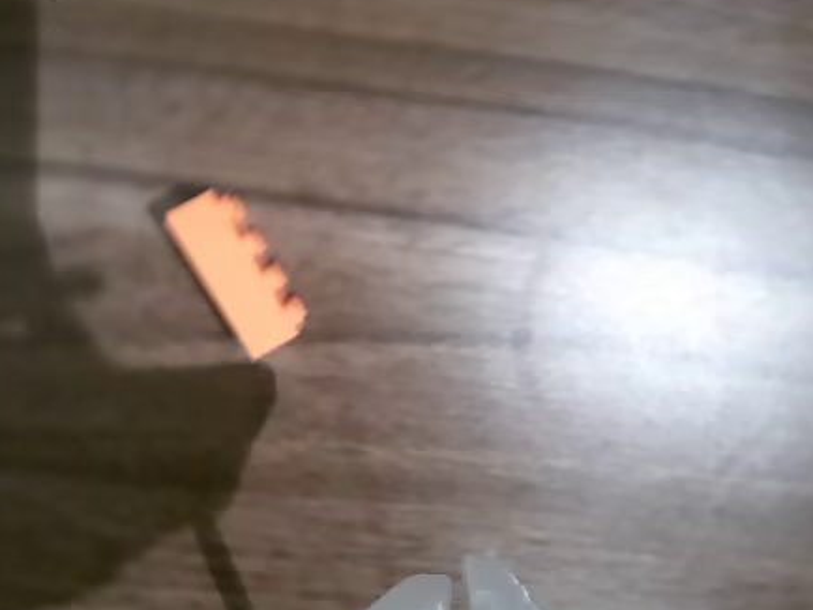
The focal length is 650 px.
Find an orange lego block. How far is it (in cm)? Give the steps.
Pixel: (208, 227)
Opposite edges: (195, 199), (282, 344)
Span in pixels = √((282 - 195)² + (344 - 199)²) = 169 px
Actual span ≈ 3.1 cm
Distance = focal length × actual span / span in pixels = 650 × 3.1 / 169 = 11.9 cm
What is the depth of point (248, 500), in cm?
14.3
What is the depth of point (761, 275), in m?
0.145
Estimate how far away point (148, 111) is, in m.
0.131
